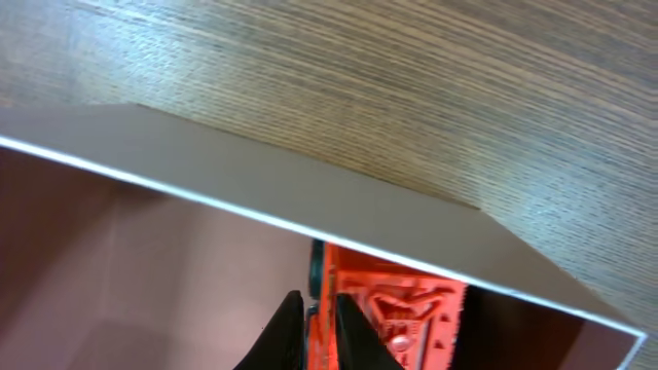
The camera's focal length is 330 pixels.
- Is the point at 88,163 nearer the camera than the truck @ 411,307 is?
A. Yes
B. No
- A.
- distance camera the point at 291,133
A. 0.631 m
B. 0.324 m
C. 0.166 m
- C.
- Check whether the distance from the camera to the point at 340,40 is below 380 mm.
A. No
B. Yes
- B.
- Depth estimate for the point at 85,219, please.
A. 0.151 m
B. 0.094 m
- A.
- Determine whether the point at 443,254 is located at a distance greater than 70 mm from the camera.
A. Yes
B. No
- A.
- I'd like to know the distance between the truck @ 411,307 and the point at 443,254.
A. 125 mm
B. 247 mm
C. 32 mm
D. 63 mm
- C.
